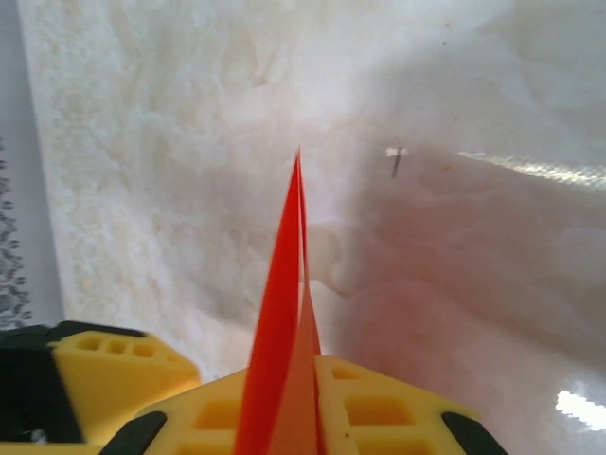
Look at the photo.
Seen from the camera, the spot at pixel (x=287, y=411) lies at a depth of 61 mm.
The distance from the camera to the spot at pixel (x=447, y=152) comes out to 107 mm.
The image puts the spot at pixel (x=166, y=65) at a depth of 214 mm.
